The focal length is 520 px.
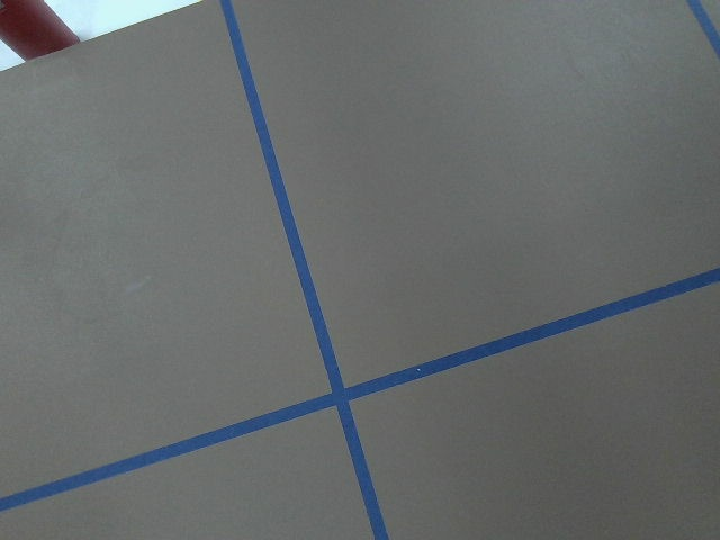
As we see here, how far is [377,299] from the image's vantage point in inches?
16.88

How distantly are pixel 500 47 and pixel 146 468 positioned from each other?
0.47m

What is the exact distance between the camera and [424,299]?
42.5cm

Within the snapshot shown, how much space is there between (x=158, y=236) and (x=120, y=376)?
12.2 centimetres

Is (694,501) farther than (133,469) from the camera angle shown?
No

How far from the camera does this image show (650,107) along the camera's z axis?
442 millimetres

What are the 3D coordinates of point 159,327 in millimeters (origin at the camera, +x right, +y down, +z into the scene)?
(-169, 46, 440)

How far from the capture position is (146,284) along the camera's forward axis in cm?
44.9

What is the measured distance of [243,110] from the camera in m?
0.48

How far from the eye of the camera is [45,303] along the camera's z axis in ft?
1.49

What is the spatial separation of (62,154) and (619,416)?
1.726ft

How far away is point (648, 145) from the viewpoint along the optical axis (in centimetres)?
43.5

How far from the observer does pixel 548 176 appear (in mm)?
438

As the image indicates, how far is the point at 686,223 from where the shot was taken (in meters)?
0.42

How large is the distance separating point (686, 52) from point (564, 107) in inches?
4.64

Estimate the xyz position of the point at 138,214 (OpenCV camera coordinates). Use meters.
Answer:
(-0.196, -0.052, 0.463)

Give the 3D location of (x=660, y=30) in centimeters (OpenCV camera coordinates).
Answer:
(26.3, -21.2, 45.6)

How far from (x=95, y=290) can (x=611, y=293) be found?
0.43 metres

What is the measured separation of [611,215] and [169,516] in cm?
42.6

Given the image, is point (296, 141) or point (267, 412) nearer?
point (267, 412)

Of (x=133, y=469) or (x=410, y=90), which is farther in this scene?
(x=410, y=90)
